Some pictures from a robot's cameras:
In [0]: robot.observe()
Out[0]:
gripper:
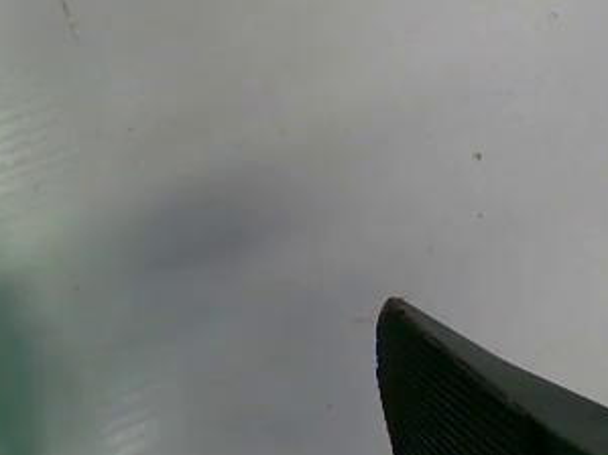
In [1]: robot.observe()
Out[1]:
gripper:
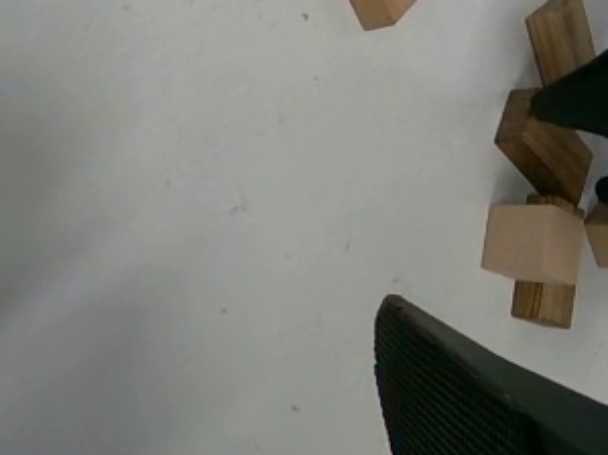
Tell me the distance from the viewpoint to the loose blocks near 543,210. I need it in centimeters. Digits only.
36.0
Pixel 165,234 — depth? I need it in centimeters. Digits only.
24.9
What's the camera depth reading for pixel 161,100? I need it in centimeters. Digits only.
24.7
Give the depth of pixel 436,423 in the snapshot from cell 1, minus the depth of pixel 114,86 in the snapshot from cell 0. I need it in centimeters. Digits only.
-15.5
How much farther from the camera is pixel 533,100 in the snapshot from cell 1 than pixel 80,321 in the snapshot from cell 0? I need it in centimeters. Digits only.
10.0
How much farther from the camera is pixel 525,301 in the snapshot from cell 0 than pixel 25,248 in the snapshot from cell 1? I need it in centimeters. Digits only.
11.2
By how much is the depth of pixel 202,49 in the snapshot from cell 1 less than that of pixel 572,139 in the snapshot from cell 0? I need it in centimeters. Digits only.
7.3
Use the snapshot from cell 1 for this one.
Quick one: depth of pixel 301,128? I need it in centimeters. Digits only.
29.3
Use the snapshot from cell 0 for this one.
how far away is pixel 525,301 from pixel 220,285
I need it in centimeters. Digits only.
12.1
